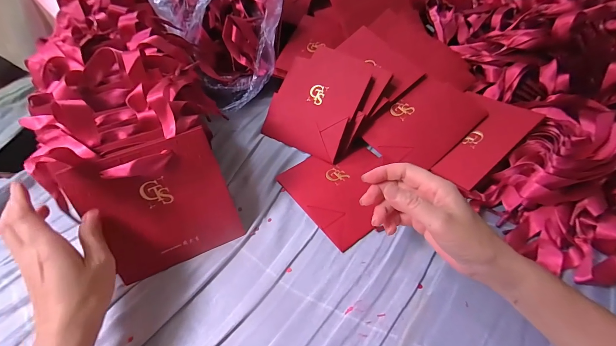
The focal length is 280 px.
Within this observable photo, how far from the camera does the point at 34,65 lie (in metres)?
0.342

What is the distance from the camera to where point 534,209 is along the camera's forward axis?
1.081ft

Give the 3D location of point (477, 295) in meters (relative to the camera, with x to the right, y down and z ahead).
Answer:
(0.174, 0.126, 0.290)

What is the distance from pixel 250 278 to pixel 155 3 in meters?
0.455

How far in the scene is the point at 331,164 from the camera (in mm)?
408

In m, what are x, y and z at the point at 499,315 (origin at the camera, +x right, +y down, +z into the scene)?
(0.187, 0.139, 0.276)

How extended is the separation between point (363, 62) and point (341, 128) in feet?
0.376

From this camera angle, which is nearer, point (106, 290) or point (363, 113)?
point (106, 290)

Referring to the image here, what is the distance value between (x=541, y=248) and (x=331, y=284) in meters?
0.231

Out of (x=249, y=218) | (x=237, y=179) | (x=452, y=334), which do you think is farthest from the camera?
(x=237, y=179)

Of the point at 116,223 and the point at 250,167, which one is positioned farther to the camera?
the point at 250,167

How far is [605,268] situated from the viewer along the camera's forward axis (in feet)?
0.982

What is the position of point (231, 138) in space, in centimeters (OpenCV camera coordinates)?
(-12.7, -5.7, 46.7)

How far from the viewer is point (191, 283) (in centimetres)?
31.5

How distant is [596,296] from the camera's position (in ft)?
0.951

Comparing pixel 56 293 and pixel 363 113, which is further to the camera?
pixel 363 113

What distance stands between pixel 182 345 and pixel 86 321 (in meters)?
0.087

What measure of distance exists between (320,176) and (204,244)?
0.566 feet

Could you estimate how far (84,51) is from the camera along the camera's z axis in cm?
35.0

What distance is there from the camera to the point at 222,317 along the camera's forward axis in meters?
0.290

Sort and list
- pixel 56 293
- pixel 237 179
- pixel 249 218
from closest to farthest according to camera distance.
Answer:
1. pixel 56 293
2. pixel 249 218
3. pixel 237 179

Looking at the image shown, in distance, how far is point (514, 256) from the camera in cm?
23.4

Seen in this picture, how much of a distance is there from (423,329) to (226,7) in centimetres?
57.0
